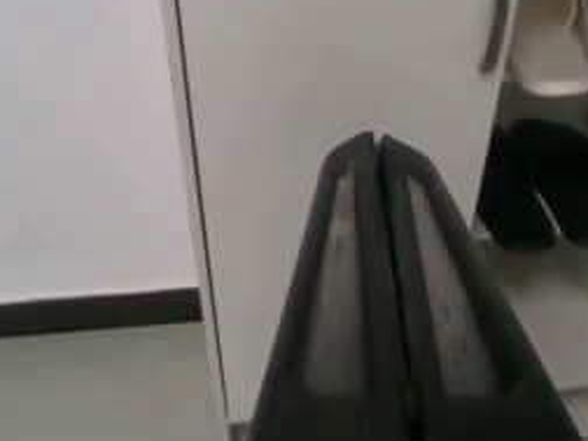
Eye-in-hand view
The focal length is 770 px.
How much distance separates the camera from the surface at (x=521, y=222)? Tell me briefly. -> From the lens, the surface at (x=521, y=222) is about 88.1 centimeters away.
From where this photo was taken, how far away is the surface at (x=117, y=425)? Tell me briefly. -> The surface at (x=117, y=425) is at a depth of 112.7 centimeters.
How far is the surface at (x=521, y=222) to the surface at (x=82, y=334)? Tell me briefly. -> The distance separating the surface at (x=521, y=222) and the surface at (x=82, y=334) is roughly 71.4 centimeters.
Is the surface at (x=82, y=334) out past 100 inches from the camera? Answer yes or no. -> no
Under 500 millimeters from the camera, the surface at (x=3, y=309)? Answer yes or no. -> no
